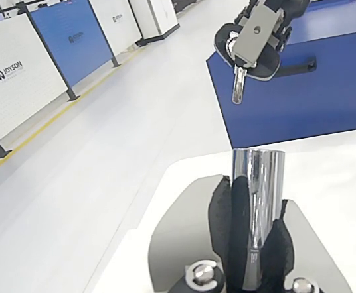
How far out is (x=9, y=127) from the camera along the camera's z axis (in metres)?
3.818

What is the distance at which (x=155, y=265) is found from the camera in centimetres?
9.7

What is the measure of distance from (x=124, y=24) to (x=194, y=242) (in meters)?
6.462

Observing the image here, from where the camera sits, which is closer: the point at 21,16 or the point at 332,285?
the point at 332,285

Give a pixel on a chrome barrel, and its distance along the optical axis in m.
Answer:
(256, 184), 0.112 m

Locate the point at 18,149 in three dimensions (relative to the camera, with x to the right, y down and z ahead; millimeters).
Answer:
(-1559, 51, 3601)

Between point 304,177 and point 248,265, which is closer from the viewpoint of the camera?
point 248,265

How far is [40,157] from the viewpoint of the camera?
320.3 centimetres

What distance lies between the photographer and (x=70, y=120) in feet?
12.918

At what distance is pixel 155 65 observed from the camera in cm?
500.4

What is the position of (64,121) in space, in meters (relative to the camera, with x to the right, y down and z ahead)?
(-1.222, -0.257, 3.957)

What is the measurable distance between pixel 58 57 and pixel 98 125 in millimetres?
1662

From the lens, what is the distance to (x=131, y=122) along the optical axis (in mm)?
3224

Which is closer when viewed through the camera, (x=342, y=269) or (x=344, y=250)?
(x=342, y=269)

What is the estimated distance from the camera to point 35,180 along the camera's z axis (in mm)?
2781

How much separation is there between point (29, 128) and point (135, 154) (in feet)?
6.673

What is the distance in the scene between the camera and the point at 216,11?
6.785 m

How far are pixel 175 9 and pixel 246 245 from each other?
7880 millimetres
